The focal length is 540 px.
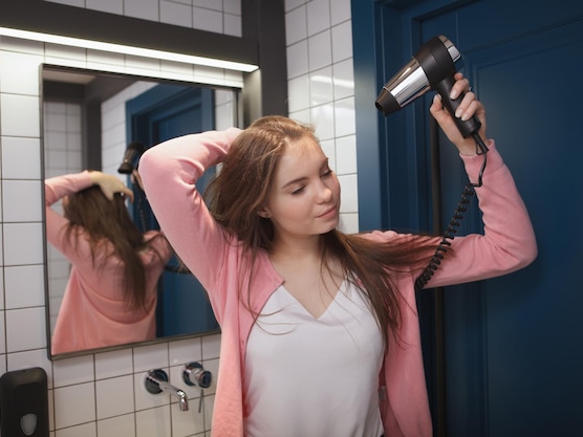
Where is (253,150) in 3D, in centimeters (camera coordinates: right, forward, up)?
(-9, 121, 15)

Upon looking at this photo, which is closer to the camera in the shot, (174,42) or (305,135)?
(305,135)

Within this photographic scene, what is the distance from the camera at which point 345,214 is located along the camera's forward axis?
1.74 m

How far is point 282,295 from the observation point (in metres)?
1.25

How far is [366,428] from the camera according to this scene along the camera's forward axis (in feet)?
4.13

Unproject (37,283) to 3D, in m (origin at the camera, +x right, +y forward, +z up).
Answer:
(-0.73, 1.55, -0.19)

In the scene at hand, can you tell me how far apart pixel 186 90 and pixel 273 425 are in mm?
1144

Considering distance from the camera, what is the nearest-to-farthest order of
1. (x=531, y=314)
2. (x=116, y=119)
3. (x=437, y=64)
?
(x=437, y=64) → (x=531, y=314) → (x=116, y=119)

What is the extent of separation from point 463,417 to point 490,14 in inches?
44.4

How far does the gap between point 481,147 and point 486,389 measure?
2.40 feet

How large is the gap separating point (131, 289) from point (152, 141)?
0.49 m

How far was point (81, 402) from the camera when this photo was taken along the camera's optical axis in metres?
1.60

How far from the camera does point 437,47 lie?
116cm

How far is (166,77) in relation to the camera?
1.79m

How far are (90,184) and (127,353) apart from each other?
0.54m

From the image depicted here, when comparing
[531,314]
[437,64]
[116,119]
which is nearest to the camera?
[437,64]

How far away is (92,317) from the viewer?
5.40ft

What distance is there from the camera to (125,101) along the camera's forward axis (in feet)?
5.59

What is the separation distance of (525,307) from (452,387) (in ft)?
1.13

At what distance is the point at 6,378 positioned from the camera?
145cm

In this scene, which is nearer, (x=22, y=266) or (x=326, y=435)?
(x=326, y=435)

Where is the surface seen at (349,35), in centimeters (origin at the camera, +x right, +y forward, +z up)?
(18, 169, 58)

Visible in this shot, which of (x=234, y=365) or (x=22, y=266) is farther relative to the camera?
(x=22, y=266)
